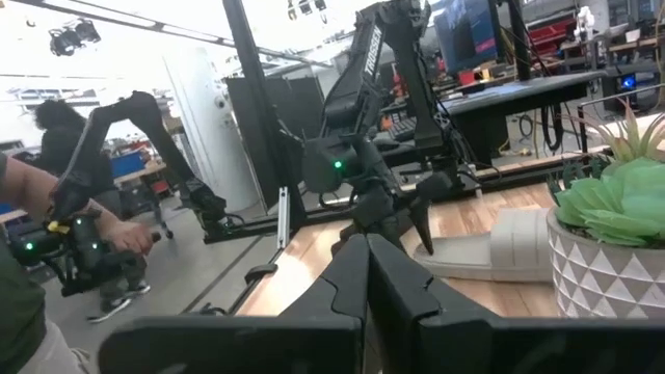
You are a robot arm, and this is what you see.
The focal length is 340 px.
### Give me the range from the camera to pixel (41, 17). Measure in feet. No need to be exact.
12 feet

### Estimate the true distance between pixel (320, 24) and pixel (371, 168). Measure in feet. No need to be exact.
16 feet

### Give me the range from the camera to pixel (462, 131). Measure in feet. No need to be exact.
4 feet

